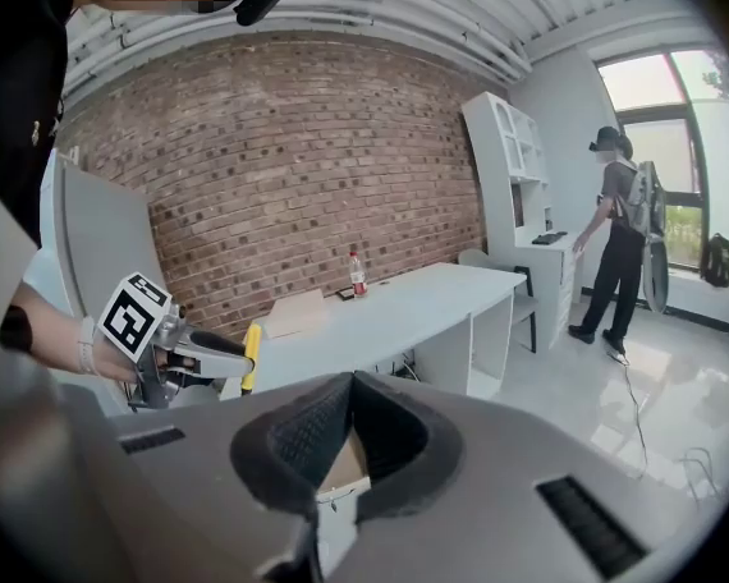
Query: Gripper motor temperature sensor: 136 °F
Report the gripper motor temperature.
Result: The gripper motor temperature is 136 °F.
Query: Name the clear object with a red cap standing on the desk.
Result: A plastic bottle
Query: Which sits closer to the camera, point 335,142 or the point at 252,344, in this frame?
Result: point at 252,344
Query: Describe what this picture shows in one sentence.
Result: A fisheye view of a bright room with a brick wall, a white desk, a hand-held gripper holding something yellow, and a person in a dark hat standing near the window.
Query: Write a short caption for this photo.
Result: A gripper's view of a white desk in a brick-walled room.
